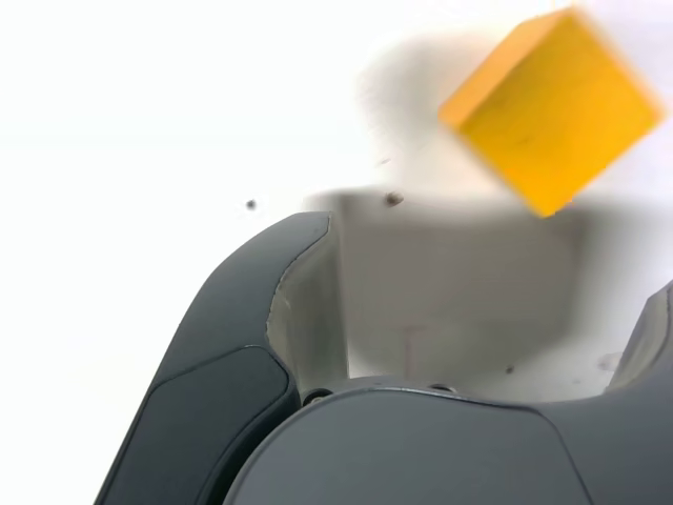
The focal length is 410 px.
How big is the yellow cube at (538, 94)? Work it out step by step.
Real span ≈ 5.1 cm
Endpoints: (494, 50), (607, 163)
Span in the image = √((607 - 494)² + (163 - 50)²) = 160 px
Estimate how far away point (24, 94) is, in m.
0.159
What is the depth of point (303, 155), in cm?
16.0
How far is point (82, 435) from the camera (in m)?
0.234
